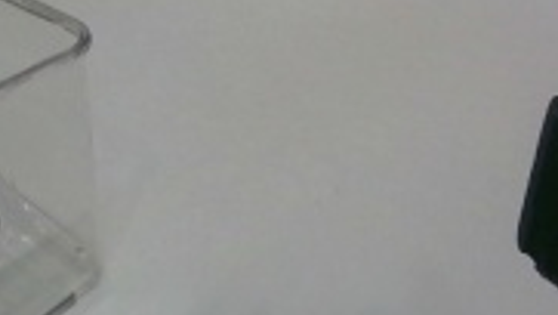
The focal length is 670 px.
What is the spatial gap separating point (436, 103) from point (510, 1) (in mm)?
111

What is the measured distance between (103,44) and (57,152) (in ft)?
0.506

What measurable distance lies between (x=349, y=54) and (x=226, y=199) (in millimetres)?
111

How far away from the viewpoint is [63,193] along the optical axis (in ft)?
0.530

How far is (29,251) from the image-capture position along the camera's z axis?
0.533 feet

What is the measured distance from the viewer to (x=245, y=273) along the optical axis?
0.203 metres

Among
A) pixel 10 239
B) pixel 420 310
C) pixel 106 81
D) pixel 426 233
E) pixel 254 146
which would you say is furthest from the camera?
pixel 106 81

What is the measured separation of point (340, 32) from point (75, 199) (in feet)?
0.614

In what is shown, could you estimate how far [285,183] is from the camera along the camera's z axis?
9.25 inches

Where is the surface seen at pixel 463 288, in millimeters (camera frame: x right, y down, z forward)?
(50, 36, 209)

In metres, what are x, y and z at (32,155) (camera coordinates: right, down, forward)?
(-0.056, 0.000, 0.146)

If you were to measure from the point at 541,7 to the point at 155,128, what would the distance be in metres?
0.211

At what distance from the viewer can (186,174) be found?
0.233m

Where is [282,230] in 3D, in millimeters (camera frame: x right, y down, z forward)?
(0, 22, 218)

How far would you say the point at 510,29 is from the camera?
0.337 metres

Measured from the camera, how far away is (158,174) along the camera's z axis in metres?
0.231

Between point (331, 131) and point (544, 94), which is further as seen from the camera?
point (544, 94)

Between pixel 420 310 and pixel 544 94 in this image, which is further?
pixel 544 94

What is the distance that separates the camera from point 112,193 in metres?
0.222

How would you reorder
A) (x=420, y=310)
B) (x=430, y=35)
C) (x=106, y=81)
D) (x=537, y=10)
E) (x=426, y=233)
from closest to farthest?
(x=420, y=310) → (x=426, y=233) → (x=106, y=81) → (x=430, y=35) → (x=537, y=10)

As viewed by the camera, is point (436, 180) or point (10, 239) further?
point (436, 180)

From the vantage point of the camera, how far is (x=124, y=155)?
0.778ft
